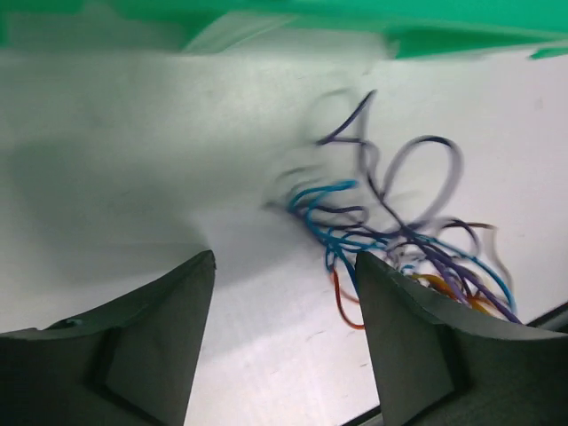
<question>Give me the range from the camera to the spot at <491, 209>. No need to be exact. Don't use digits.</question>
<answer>eight inches</answer>
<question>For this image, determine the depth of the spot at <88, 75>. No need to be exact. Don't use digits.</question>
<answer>four inches</answer>
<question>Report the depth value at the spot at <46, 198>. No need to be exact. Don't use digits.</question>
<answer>five inches</answer>
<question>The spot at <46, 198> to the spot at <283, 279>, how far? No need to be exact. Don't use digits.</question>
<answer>four inches</answer>
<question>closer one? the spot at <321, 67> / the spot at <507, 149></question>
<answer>the spot at <321, 67></answer>
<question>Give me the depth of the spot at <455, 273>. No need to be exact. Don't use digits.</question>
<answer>seven inches</answer>
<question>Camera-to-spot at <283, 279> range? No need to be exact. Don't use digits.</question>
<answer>six inches</answer>
